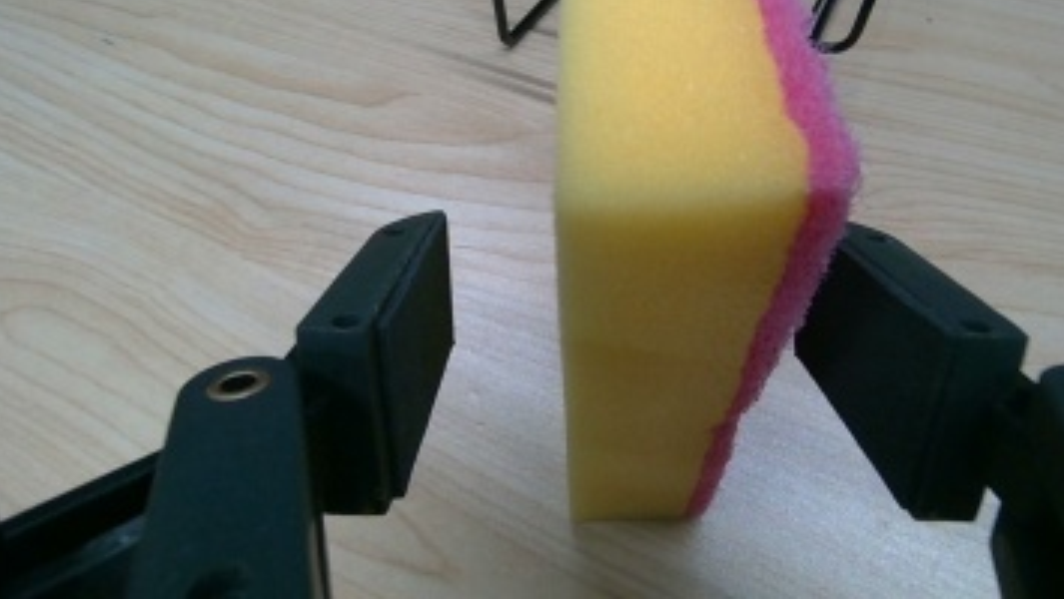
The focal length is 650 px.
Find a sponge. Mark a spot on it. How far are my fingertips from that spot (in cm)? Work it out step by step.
Where the fingertips would meet: at (622, 277), depth ~ 11.2 cm
Sponge: at (705, 178), depth ~ 6.2 cm
Forward = object depth - fingertip depth = 6.2 - 11.2 = -5.0 cm
Right of the fingertips ~ 0.4 cm
Down from the fingertips ~ -1.2 cm
Total distance = sqrt(forward**2 + right**2 + down**2) = sqrt((-5.0)**2 + 0.4**2 + (-1.2)**2) = 5.2 cm
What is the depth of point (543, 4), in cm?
27.1
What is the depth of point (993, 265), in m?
0.186
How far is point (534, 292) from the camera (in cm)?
18.5
